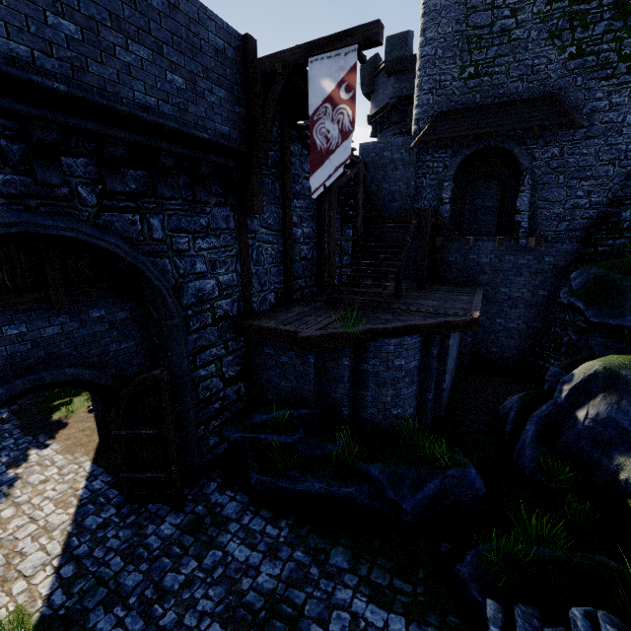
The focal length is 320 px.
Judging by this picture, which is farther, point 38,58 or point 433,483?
point 433,483

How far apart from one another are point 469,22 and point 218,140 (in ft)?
45.0

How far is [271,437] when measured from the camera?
8.12m

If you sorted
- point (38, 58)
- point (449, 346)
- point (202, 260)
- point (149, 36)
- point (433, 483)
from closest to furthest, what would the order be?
point (38, 58)
point (149, 36)
point (433, 483)
point (202, 260)
point (449, 346)

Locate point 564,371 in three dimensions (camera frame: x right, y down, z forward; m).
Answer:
(7.91, 1.77, 10.02)

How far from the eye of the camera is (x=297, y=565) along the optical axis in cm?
599

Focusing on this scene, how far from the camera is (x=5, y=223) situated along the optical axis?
4406 millimetres

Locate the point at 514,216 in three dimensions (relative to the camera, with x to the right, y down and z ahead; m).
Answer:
(9.32, -4.65, 14.80)

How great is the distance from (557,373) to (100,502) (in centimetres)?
1373

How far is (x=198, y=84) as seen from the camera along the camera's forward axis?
6.58 metres

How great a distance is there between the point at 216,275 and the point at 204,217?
1.47m

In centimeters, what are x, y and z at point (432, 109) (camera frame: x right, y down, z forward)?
(546, -961, 1475)

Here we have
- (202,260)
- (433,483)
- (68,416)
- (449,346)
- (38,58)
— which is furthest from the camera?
(68,416)

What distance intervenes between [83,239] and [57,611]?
6.54 m

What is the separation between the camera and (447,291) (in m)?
13.5

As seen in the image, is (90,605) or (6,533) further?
(6,533)

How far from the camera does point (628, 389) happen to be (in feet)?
25.6

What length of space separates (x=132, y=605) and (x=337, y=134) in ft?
32.3

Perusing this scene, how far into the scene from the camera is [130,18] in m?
5.28

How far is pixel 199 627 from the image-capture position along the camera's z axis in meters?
5.11

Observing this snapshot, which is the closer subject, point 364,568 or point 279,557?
point 364,568

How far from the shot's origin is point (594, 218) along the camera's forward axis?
12.9 m

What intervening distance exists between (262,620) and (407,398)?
19.3ft
